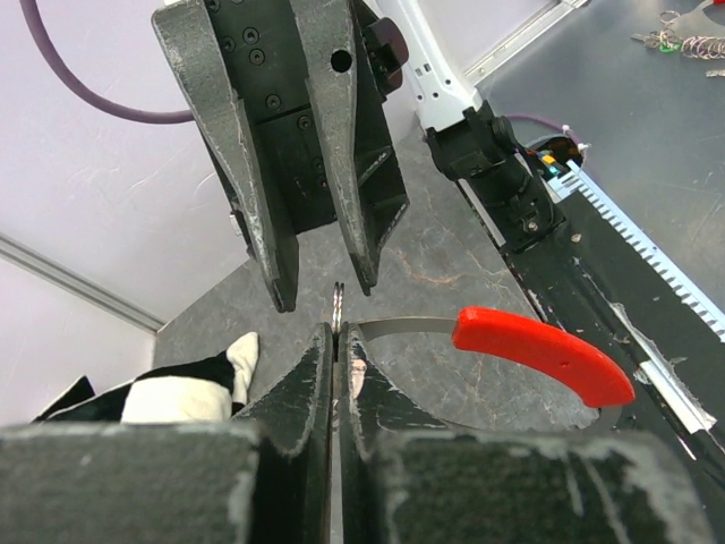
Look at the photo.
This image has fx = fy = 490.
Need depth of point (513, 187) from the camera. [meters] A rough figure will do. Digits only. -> 0.61
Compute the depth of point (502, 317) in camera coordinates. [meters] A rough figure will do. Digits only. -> 0.15
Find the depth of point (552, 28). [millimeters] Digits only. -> 769
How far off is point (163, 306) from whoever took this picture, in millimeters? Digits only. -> 1066
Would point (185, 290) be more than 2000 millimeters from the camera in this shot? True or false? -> False
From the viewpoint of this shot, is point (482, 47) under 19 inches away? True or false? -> False
